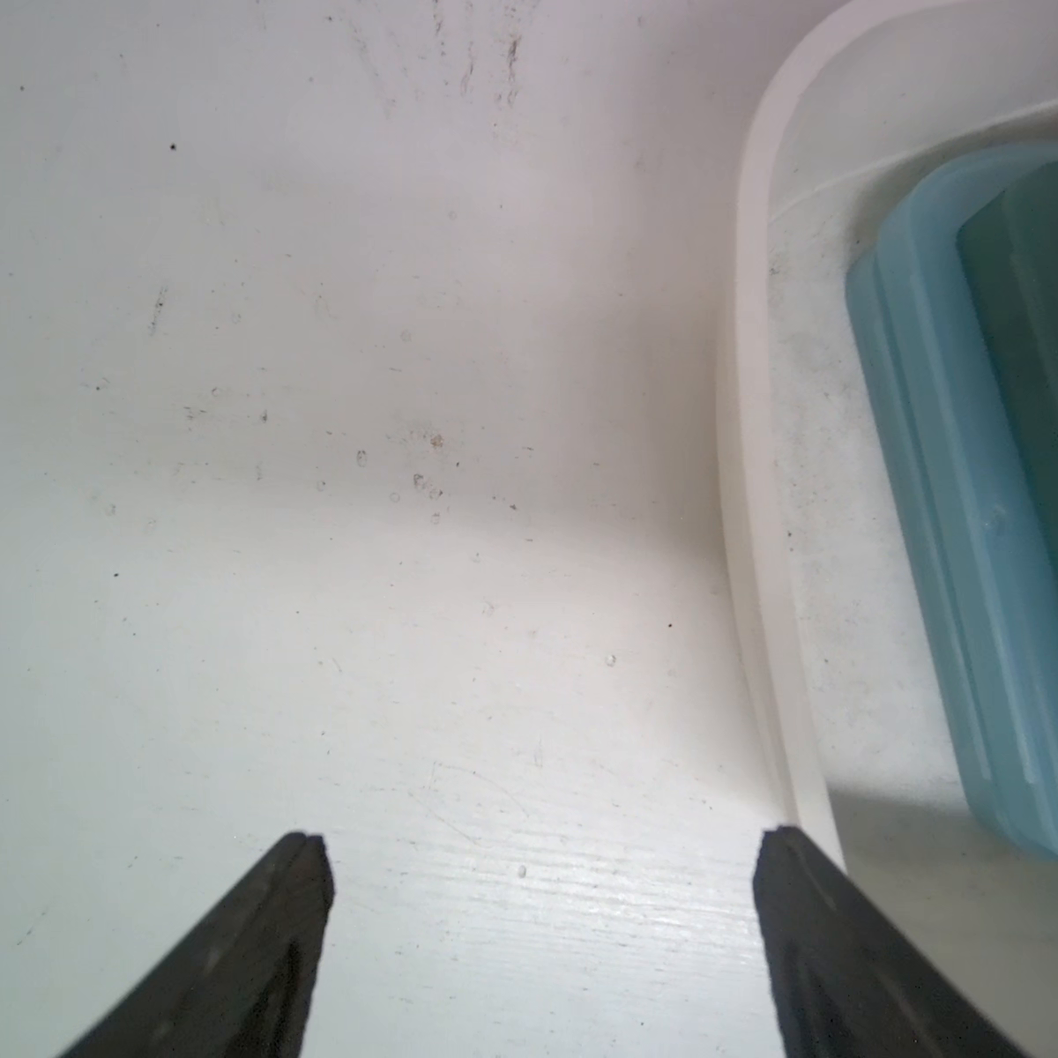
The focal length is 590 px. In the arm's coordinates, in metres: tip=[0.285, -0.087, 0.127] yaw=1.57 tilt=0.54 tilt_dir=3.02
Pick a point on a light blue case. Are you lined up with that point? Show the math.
Light blue case: pixel (929, 503)
Spot straight below the gripper: (525, 694)
Offset right in the image ≈ 0.137 m
Offset up in the image ≈ 0.063 m
Image right, in the arm's axes = (cos(yaw), sin(yaw)) = (cos(1.57), sin(1.57)) = (0.001, 1.000)
Image up, in the arm's axes = (-sin(yaw), cos(yaw)) = (-1.000, 0.001)
Move = offset right * image right + offset up * image up = 0.137 * (0.001, 1.000) + 0.063 * (-1.000, 0.001) = (-0.063, 0.137) m
Target = tip + move = (0.285, -0.087) + (-0.063, 0.137) = (0.222, 0.050) m
Length of the move = sqrt((-0.063)^2 + 0.137^2) = 0.151 m
Lined up (within 0.02 m)? 0.151 >= 0.02, so no
